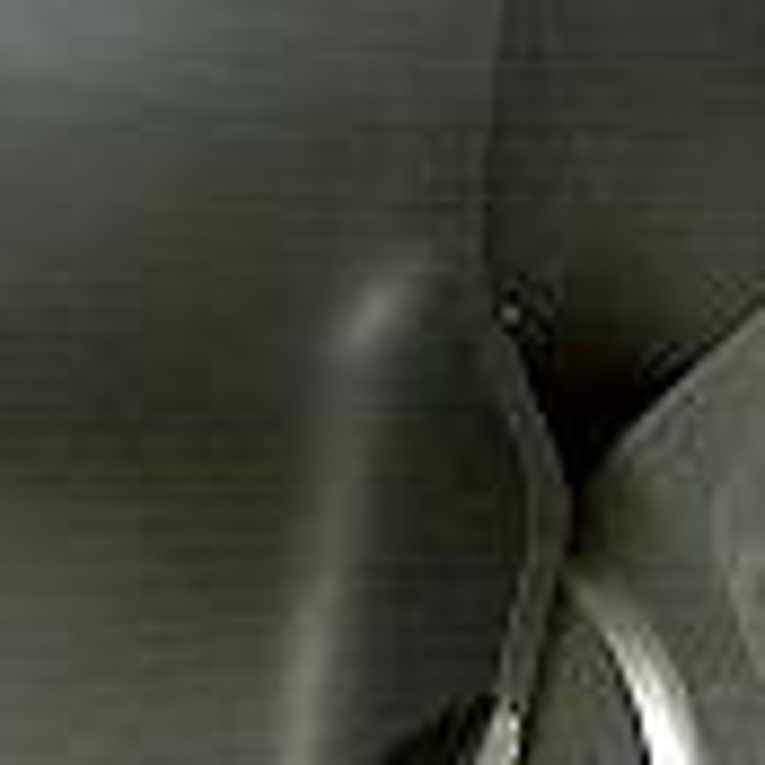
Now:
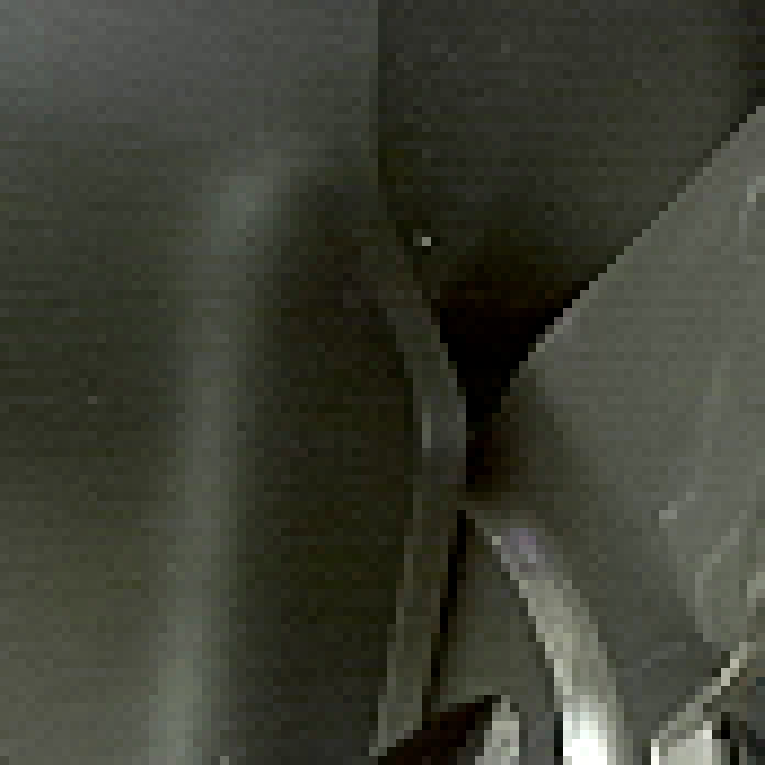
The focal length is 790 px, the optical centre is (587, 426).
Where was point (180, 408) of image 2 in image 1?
[310, 479]
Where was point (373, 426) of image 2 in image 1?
[484, 500]
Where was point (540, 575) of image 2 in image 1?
[628, 629]
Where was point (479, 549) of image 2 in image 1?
[573, 611]
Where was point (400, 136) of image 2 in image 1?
[492, 219]
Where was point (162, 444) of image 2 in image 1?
[294, 510]
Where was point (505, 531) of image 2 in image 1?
[598, 597]
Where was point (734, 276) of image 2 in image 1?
out of view
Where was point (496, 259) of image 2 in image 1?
[572, 326]
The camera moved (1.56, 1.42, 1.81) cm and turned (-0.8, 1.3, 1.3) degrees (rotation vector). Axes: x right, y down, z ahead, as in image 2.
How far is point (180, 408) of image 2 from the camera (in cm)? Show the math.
Match in image 1: (310, 479)
Lens distortion: small
Without the rotation = (310, 479) rotated by (0.8, -1.3, -1.3) degrees = (291, 475)
Shift in x = 291 − 180 = 111 px
Pixels from centre = 291 − 587 = -296 px
Depth = (focal length × move right − pixels from centre × move ahead) / shift = (790 × 1.56 − (-296) × 1.81) / 111 = (1232.4 − (-535.76)) / 111 = 1768.16 / 111 = 15.9 cm
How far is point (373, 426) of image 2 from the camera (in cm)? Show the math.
Match in image 1: (484, 500)
Lens distortion: small
Without the rotation = (484, 500) rotated by (0.8, -1.3, -1.3) degrees = (467, 492)
Shift in x = 467 − 373 = 94 px
Pixels from centre = 467 − 587 = -120 px
Depth = (focal length × move right − pixels from centre × move ahead) / shift = (790 × 1.56 − (-120) × 1.81) / 94 = (1232.4 − (-217.2)) / 94 = 1449.6 / 94 = 15.4 cm
